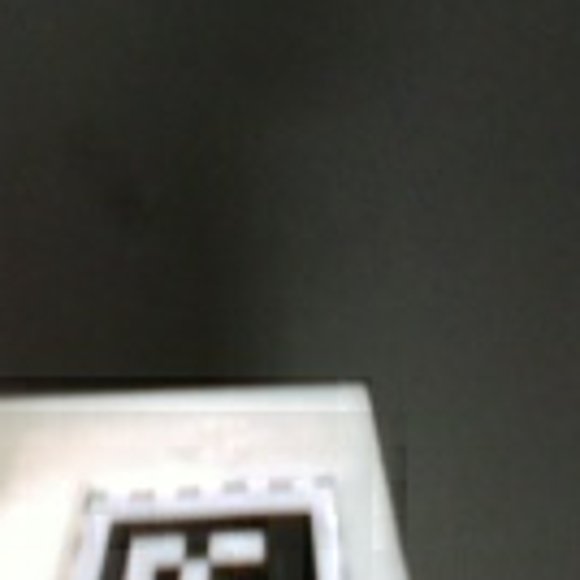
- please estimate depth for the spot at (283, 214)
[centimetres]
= 12.7
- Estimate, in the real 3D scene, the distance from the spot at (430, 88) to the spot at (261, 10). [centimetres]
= 3.1
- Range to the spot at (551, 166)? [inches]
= 5.1
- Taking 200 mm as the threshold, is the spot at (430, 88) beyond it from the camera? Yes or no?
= No
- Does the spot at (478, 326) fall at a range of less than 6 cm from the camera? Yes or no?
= No
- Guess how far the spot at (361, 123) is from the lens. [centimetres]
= 12.4
